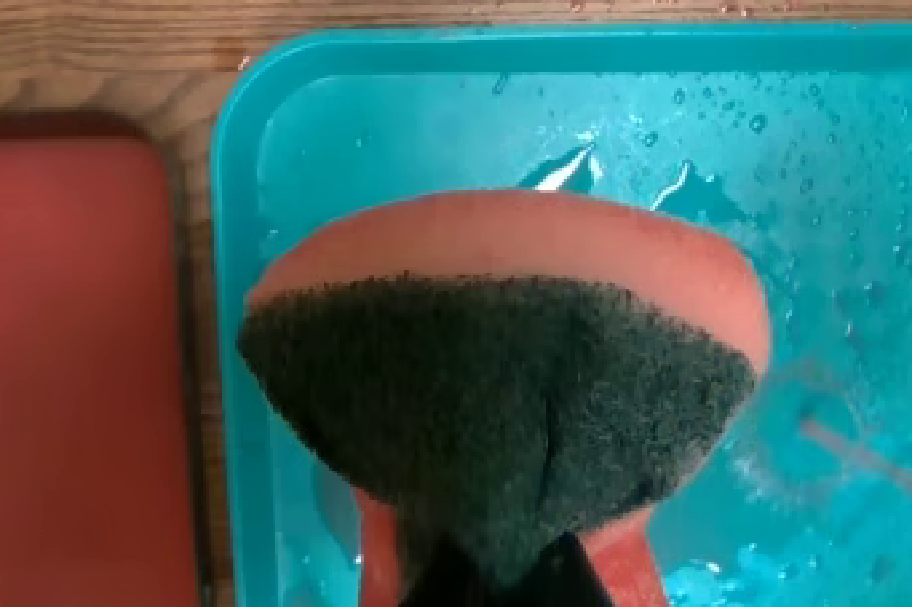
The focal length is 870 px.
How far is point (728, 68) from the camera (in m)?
0.342
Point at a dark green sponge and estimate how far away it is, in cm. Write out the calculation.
Pixel: (514, 402)
Opposite edges: (401, 524), (542, 278)
Apparent span = √((542 − 401)² + (524 − 278)²) = 284 px
True span ≈ 2.8 cm
Distance = focal length × true span ÷ apparent span = 870 × 2.8 ÷ 284 = 8.6 cm
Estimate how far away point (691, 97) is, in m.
0.343
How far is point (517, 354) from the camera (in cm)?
8.3
